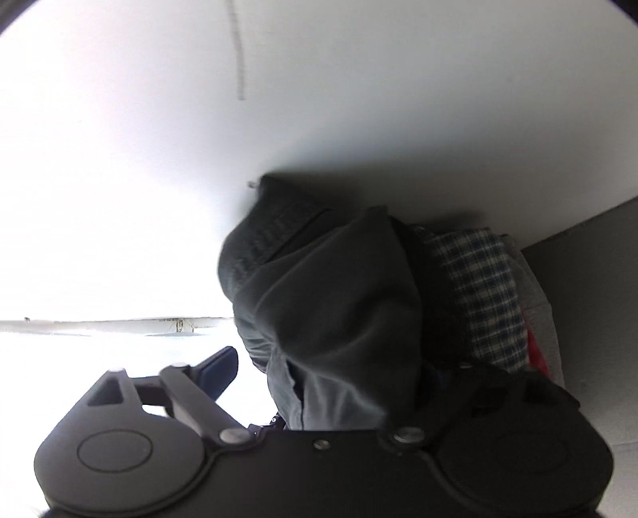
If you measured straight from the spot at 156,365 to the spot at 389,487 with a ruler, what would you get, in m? Roughly 0.600 m.
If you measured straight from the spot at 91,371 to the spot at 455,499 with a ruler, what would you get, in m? Roughly 0.704 m.
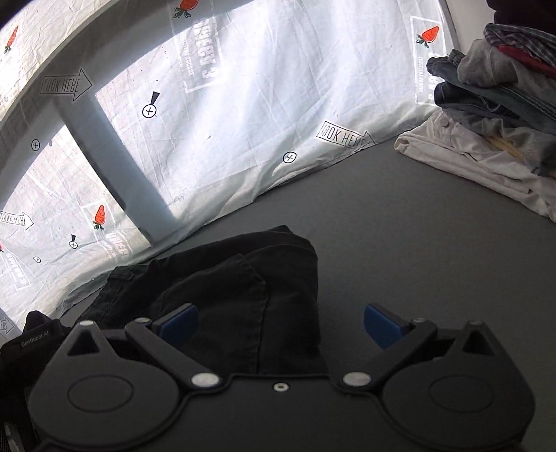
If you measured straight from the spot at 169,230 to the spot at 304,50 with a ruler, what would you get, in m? Roughly 0.447 m.
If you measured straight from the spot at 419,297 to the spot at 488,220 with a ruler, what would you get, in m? Roughly 0.140 m.
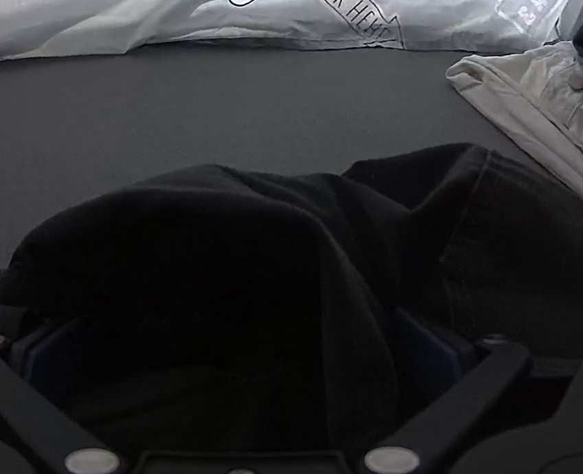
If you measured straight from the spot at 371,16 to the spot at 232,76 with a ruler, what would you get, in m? Roughly 0.180 m.
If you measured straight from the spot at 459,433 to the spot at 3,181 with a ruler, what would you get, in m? Roughly 0.278 m.
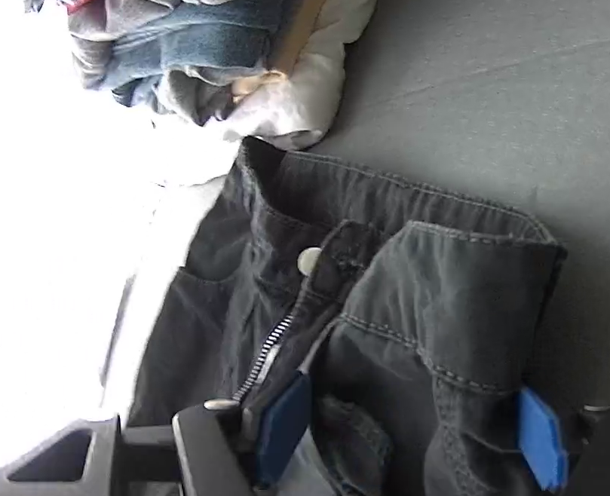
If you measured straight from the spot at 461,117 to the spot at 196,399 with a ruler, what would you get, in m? Roughly 0.247 m.
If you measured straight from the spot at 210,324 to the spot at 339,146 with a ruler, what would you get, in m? Roughly 0.142 m.
